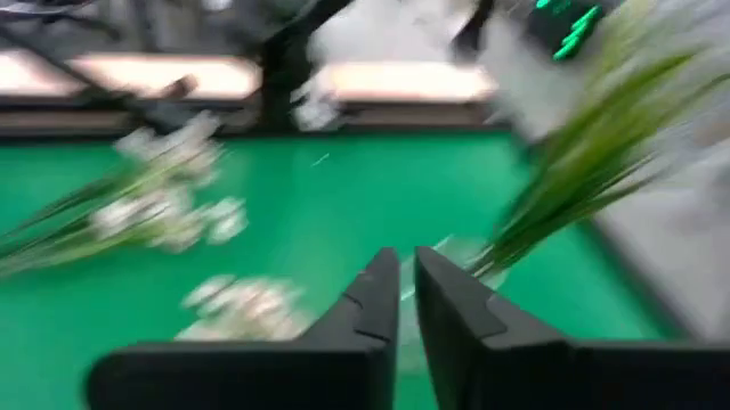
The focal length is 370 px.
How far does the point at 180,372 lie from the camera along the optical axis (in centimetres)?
3.4

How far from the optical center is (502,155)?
566 millimetres

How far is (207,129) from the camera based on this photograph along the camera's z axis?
444 millimetres

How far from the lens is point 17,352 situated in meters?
0.269

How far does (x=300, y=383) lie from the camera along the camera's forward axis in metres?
0.034

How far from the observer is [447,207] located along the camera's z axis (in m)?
0.463

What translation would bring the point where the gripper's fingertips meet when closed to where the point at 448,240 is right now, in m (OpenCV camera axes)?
(0.087, 0.026, 0.318)

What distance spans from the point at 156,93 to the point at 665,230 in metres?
2.372

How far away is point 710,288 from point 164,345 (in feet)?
7.776

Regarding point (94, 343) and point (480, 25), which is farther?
point (480, 25)

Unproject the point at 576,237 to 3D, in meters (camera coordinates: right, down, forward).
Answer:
(0.277, 0.046, 0.479)

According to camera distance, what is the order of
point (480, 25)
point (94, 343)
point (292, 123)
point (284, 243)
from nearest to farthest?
point (94, 343)
point (284, 243)
point (292, 123)
point (480, 25)

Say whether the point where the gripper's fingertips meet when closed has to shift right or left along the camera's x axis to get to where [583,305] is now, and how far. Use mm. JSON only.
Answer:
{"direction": "right", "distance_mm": 232}

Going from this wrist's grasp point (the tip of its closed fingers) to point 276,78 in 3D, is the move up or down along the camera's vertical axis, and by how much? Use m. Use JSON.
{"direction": "up", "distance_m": 0.162}

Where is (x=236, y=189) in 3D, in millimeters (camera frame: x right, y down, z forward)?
(-143, -14, 413)

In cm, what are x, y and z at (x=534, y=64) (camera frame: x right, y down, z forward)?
(144.4, -117.7, 311.6)

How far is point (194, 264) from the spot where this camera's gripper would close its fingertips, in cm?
29.0

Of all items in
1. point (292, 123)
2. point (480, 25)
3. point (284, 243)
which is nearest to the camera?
point (284, 243)

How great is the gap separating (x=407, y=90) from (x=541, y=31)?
3.176 m

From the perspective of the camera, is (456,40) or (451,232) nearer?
(451,232)

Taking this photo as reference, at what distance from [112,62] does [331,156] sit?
335mm

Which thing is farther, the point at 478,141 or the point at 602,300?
the point at 478,141

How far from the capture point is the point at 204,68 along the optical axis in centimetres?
54.2

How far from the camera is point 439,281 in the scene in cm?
7.9

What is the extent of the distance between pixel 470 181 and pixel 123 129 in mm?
434

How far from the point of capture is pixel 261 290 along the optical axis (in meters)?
0.336

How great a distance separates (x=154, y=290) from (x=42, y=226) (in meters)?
0.118
